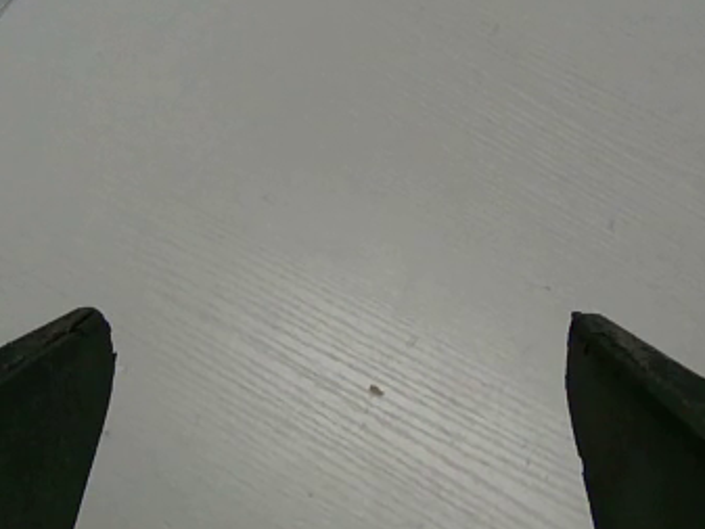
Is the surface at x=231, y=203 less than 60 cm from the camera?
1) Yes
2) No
1
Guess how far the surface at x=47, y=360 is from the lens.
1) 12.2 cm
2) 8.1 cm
1
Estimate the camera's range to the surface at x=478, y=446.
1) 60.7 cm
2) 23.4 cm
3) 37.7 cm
3
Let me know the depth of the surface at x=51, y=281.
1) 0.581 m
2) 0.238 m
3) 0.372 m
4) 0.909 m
3
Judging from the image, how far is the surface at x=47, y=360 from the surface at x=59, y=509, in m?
0.024 m
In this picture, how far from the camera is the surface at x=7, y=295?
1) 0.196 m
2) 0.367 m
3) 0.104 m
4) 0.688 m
2
